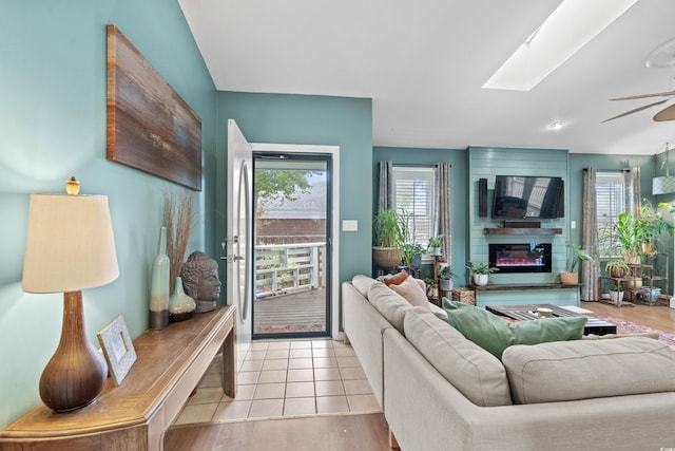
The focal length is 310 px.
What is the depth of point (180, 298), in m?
1.726
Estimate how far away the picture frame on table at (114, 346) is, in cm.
110.4
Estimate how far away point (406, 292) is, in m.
2.449
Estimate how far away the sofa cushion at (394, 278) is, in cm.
260.5
